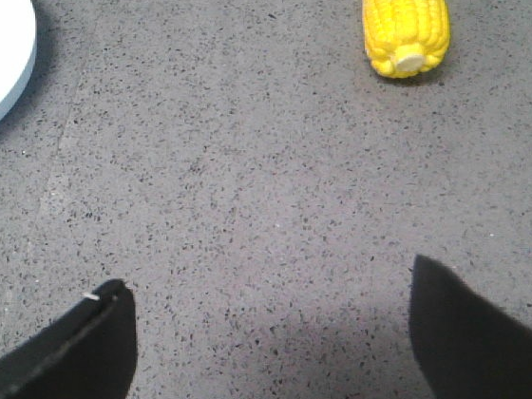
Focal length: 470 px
the plate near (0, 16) ahead of fingertips along the tool axis (cm): 25
Up/down (gripper camera) from the gripper axis to the corn: up
planar TCP move to the plate (cm): left: 19, then up: 6
